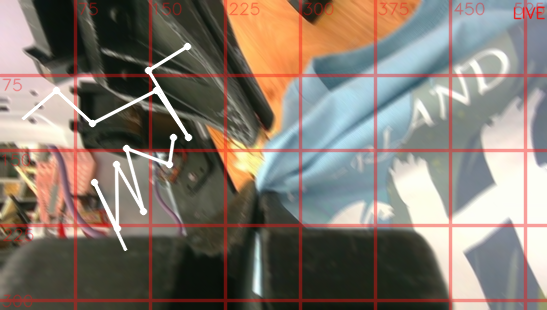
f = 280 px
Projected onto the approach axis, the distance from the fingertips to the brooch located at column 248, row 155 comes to 1.3 cm.
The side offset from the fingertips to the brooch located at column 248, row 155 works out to 0.6 cm to the left.
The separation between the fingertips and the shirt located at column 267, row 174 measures 2.5 cm.
